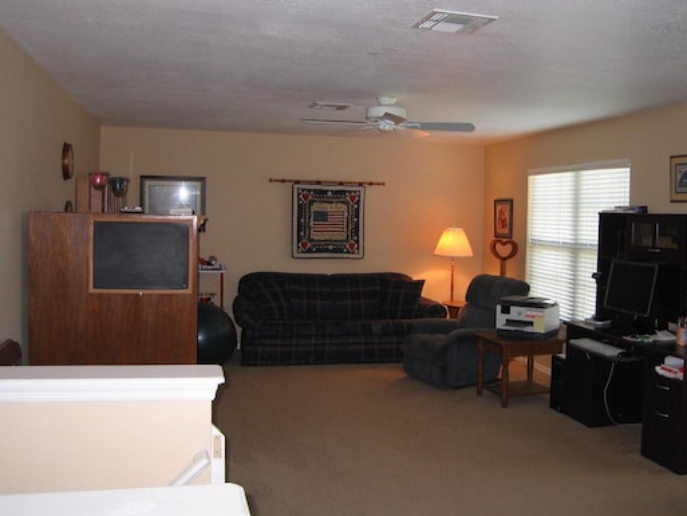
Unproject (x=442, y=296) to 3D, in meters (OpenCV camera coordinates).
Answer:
(1.20, 0.47, 8.02)

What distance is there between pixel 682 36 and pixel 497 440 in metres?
2.87

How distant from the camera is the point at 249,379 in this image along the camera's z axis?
6.19m

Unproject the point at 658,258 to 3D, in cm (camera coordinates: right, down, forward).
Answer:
(225, 0, 467)

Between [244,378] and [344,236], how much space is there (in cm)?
217

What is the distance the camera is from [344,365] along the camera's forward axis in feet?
22.4

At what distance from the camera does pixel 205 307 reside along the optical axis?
220 inches

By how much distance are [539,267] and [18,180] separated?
5016mm

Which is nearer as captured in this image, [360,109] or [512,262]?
[360,109]

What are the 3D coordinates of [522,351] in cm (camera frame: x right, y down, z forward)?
(146, 76, 537)

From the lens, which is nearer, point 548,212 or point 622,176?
point 622,176

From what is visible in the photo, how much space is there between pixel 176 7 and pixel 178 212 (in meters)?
1.35

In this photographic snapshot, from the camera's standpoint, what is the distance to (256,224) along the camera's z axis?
7449 millimetres

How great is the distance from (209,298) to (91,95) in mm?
2591

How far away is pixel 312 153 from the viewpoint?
750 cm

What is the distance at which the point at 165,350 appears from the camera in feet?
11.9

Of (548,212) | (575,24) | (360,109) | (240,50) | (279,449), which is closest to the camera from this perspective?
(575,24)

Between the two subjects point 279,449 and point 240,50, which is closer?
point 240,50

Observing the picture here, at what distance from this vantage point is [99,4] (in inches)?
109

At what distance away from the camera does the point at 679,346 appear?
4.25m

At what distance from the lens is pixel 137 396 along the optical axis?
1.94m

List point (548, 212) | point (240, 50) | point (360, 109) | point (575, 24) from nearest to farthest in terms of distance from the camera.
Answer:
point (575, 24), point (240, 50), point (360, 109), point (548, 212)

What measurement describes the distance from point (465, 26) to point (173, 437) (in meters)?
2.06
